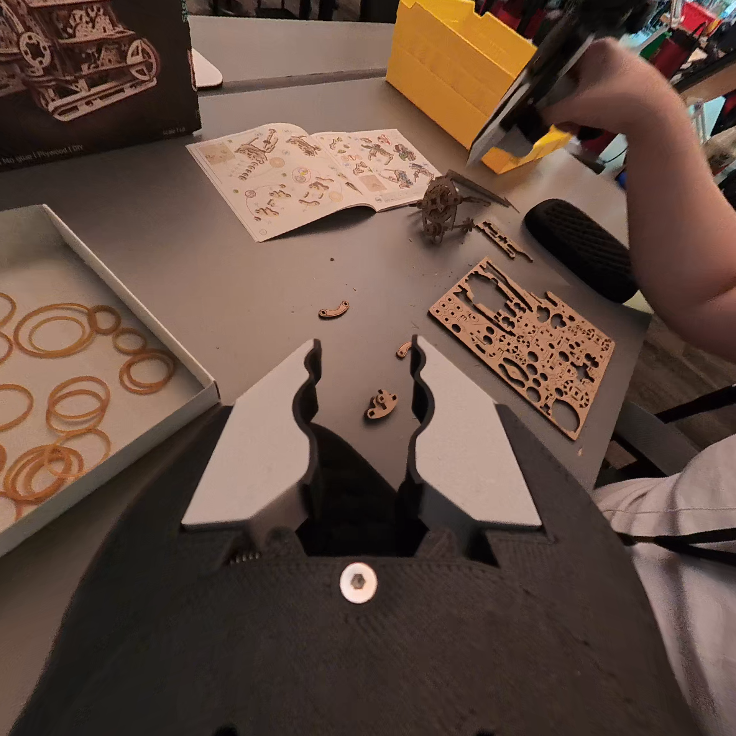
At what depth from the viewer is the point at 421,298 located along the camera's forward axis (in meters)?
0.312

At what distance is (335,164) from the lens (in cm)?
36.5

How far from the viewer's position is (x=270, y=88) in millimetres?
415

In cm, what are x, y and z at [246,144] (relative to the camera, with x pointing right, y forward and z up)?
(-12.8, 32.5, 23.5)

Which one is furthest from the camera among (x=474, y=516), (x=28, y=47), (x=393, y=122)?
(x=393, y=122)

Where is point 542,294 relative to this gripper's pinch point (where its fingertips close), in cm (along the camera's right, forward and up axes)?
(21.5, 22.6, 7.6)

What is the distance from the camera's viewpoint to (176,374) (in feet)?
0.678

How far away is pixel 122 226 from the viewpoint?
0.248m

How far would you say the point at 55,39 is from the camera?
0.687 ft

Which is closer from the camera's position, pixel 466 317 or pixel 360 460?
pixel 360 460

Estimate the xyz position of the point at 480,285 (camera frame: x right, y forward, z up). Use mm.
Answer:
(127, 349, 93)

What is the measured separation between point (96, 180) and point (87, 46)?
0.087 m

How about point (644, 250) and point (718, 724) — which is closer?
point (718, 724)

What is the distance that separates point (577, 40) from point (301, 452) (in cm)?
45.6

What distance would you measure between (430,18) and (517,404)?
1.798 ft

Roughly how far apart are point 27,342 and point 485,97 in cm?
58.5

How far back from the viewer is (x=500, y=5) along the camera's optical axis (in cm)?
327.3

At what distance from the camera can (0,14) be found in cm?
18.7

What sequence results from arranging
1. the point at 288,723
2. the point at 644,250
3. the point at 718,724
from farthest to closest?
the point at 644,250
the point at 718,724
the point at 288,723

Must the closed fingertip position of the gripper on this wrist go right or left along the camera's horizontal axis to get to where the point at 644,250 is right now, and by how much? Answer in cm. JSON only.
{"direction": "right", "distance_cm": 31.4}

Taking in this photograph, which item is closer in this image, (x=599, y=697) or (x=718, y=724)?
(x=599, y=697)

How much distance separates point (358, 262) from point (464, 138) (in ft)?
1.176

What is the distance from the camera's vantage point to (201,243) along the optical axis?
0.864 feet

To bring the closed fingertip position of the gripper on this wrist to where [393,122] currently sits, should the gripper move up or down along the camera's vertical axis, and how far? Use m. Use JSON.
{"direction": "up", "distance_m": 0.358}

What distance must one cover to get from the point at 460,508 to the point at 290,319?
8.61 inches

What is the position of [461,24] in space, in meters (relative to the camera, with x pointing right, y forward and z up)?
(0.171, 0.565, 0.628)

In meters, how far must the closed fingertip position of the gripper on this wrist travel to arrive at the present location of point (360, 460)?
0.092
